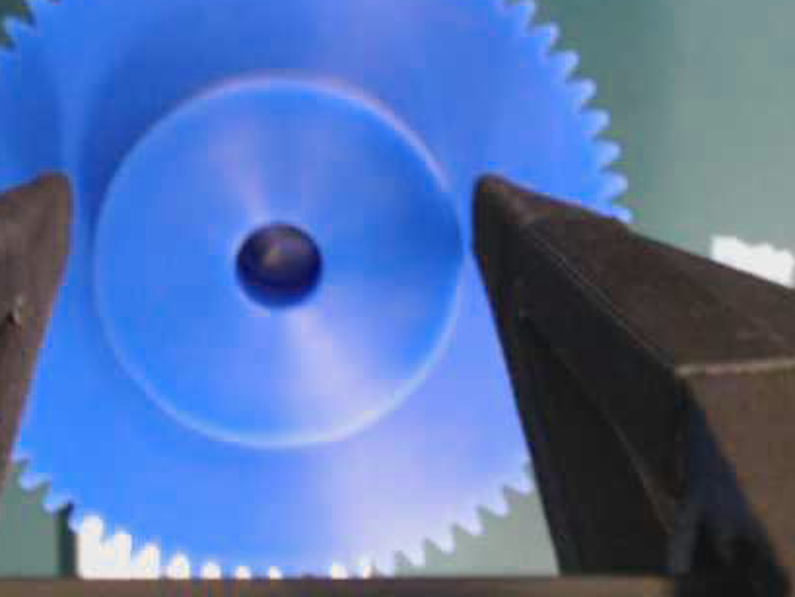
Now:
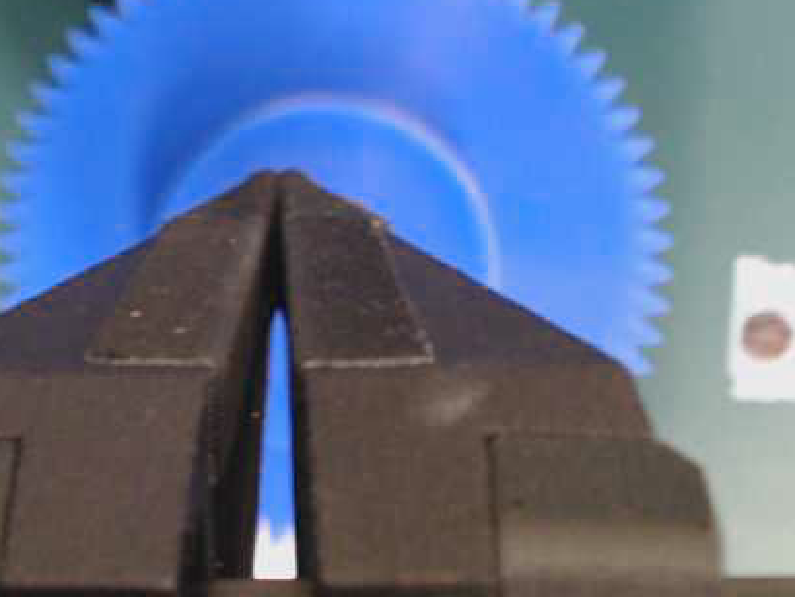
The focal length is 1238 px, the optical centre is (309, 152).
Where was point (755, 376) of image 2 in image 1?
hidden
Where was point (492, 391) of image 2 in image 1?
on the gripper
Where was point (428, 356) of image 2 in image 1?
on the gripper
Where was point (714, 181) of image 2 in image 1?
[678, 165]
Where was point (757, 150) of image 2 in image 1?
[721, 134]
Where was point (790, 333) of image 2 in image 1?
hidden
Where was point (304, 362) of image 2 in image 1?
on the gripper
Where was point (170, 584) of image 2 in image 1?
on the gripper
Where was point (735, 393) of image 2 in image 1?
hidden
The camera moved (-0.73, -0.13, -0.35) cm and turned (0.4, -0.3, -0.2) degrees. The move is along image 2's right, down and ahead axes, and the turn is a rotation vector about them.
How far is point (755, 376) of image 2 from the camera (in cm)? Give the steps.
Match in image 1: hidden, so can't triangulate
Depth ≈ 26.0 cm
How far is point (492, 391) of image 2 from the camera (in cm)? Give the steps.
Match in image 1: it moves with the camera, so can't triangulate
Depth ≈ 9.1 cm
